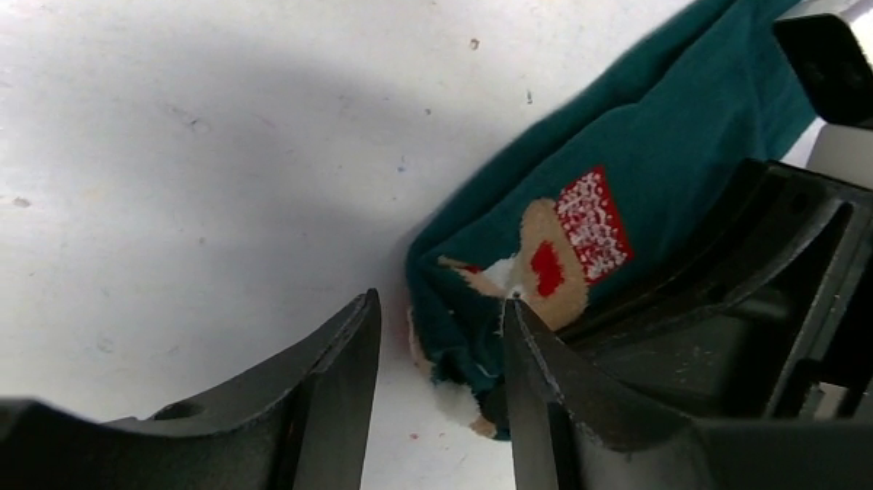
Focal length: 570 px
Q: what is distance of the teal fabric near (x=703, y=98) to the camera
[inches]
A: 8.0 inches
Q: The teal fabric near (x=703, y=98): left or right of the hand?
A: right
